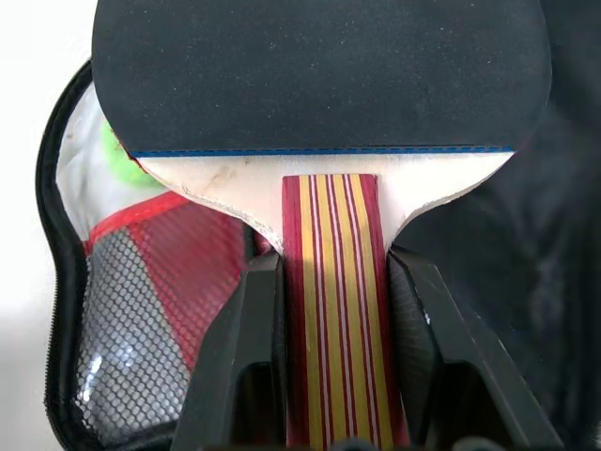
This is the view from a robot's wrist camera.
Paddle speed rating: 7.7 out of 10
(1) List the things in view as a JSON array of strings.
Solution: ["table tennis paddle", "gripper fingers", "case with mesh pocket", "bright green object", "white surface"]
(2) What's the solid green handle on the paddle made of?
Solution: The handle isn't green; it's striped red and yellow.
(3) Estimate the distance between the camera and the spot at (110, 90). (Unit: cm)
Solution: 10.5 cm
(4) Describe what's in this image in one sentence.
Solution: A black gripper holds a table tennis paddle by its striped handle, above an open case with a mesh pocket and a dark fabric side.
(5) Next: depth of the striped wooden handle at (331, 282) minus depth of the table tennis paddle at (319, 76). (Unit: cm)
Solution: -2.4 cm
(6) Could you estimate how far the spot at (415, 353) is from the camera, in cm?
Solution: 6.7 cm
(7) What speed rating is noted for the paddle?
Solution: 7.7 out of 10
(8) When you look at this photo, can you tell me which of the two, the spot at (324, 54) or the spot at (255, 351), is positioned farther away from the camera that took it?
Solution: The spot at (324, 54)
